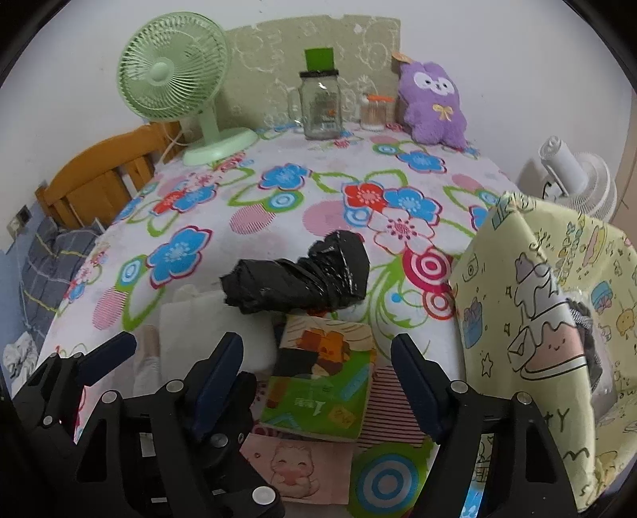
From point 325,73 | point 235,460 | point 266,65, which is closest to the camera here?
point 235,460

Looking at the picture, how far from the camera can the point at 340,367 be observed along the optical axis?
0.133 m

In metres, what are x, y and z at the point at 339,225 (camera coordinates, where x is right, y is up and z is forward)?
(0.023, 0.048, 0.244)

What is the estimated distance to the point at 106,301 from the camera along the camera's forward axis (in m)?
0.204

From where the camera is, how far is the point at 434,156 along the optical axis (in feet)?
1.163

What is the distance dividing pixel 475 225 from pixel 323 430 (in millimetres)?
254

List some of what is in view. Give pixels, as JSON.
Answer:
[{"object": "white fan", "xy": [577, 179]}]

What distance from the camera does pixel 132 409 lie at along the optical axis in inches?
2.26

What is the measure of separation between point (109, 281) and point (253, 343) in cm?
23.1

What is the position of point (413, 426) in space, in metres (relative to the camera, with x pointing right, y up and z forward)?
(0.059, -0.094, 0.121)

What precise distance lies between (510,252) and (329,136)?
406 millimetres

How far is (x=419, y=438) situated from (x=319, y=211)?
0.231 metres

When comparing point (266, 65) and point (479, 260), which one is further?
point (266, 65)

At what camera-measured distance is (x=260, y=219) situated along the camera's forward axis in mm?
262

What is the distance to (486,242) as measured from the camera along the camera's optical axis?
117 mm

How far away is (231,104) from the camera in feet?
1.539

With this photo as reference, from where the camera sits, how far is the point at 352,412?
0.371ft

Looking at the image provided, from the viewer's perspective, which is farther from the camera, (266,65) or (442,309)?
(266,65)
